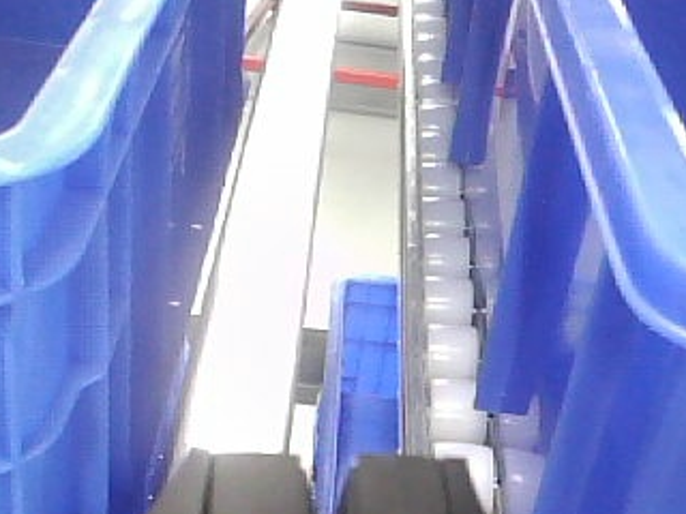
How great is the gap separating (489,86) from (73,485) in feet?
1.031

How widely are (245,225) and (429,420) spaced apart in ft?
0.357

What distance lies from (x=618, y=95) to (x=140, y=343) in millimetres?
173

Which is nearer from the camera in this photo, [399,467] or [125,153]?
[399,467]

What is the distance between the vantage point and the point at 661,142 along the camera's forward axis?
0.220 m

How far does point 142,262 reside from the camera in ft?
1.048

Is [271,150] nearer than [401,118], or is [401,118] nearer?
[271,150]

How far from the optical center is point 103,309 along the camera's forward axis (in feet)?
0.835

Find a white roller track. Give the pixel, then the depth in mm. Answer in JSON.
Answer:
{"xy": [449, 296], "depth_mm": 492}

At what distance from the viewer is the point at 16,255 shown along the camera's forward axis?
199mm

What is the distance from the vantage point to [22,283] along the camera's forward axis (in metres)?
0.204

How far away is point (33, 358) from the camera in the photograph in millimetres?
226

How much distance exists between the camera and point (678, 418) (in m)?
0.210

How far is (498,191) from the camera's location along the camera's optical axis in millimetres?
526

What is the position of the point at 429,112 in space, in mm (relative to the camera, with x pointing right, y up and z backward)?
(52, 87, -642)

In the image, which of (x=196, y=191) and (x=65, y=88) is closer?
(x=65, y=88)

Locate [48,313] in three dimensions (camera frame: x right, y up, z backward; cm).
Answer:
(-6.3, -1.2, -22.3)

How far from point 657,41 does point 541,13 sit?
36.4 cm
